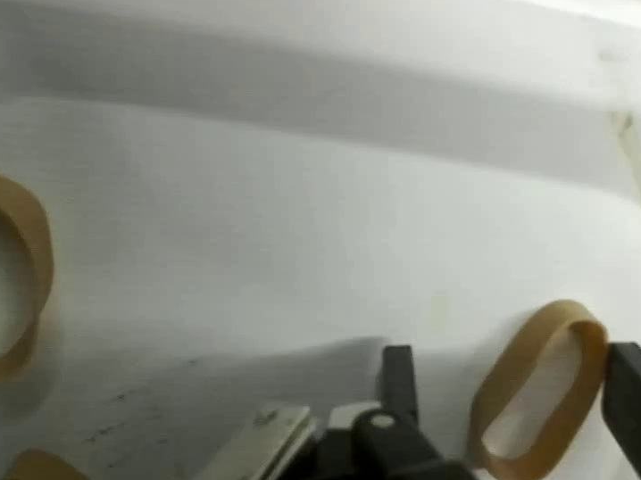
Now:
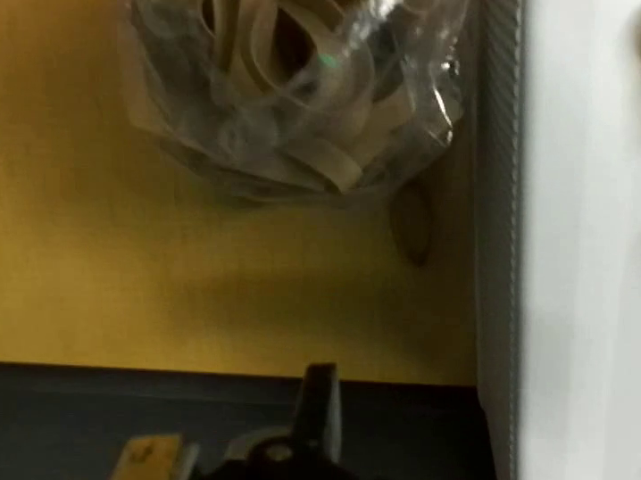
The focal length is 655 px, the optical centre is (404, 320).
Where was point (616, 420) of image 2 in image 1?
out of view
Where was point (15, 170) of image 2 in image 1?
out of view
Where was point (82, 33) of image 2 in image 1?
out of view
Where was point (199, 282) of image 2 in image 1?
out of view
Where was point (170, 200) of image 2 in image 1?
out of view
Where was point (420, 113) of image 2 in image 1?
out of view
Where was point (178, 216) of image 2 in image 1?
out of view
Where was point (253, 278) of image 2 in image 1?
out of view
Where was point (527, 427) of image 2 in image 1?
out of view
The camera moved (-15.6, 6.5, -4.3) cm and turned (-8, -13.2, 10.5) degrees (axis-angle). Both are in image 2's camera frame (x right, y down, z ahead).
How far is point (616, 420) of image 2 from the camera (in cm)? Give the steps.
Same point in image 1: out of view, so can't triangulate
Depth by eye: about 29.5 cm
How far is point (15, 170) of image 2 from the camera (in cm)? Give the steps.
Same point in image 1: out of view, so can't triangulate
Depth by eye: about 41.8 cm
